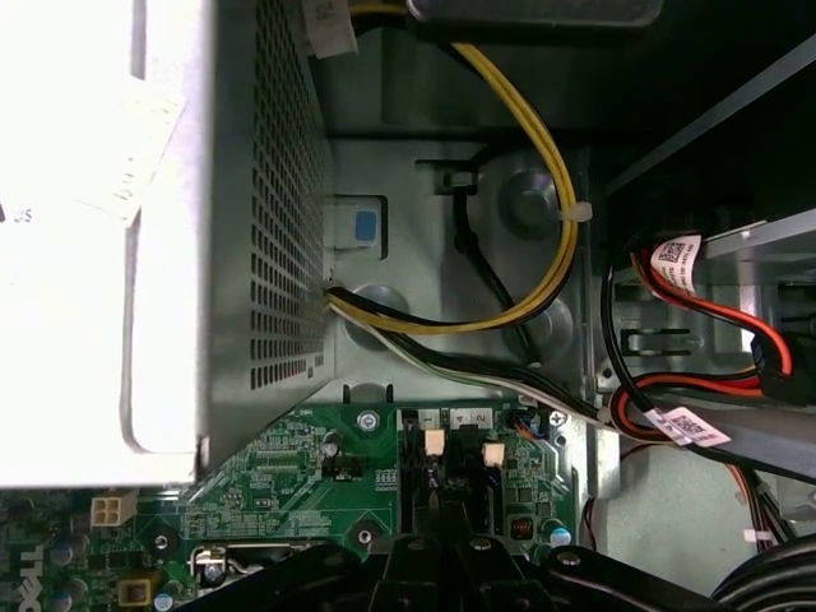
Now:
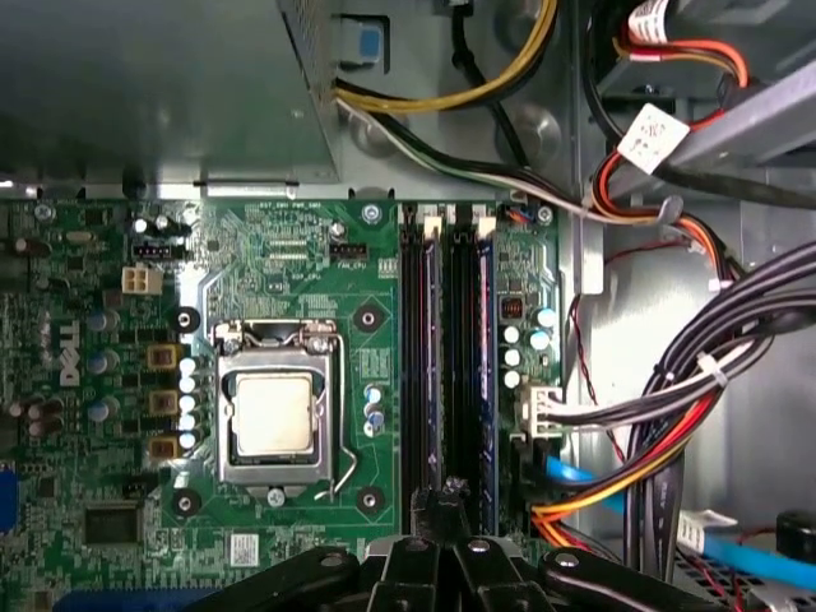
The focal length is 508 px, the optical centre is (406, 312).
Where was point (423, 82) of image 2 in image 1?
[424, 264]
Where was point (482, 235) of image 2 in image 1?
[490, 462]
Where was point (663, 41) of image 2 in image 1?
[690, 290]
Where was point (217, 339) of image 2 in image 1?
[198, 566]
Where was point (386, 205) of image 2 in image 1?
[385, 411]
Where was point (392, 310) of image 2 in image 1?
[390, 526]
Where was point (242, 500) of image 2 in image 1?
out of view
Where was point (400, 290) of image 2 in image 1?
[400, 503]
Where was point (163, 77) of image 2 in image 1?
hidden
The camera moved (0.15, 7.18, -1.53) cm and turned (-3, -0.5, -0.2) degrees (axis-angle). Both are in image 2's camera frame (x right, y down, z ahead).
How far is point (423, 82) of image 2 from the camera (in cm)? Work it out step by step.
Same point in image 1: (424, 264)
Lens distortion: small
Without the rotation = (424, 264) rotated by (3, 0.5, 0.2) degrees = (429, 237)
Disparity in y = 237 - 82 = 155 px
Pixels from centre = 237 - 312 = -75 px
Depth = (focal length * move down - pixels from centre * move ahead) / disparity = (508 * 7.18 - (-75) * (-1.53)) / 155 = (3647.44 - 114.75) / 155 = 3532.69 / 155 = 22.8 cm
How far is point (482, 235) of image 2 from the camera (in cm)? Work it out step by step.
Same point in image 1: (490, 462)
Lens distortion: small
Without the rotation = (490, 462) rotated by (3, 0.5, 0.2) degrees = (493, 434)
Disparity in y = 434 - 235 = 199 px
Pixels from centre = 434 - 312 = 122 px
Depth = (focal length * move down - pixels from centre * move ahead) / disparity = (508 * 7.18 - 122 * (-1.53)) / 199 = (3647.44 - (-186.66)) / 199 = 3834.1 / 199 = 19.3 cm
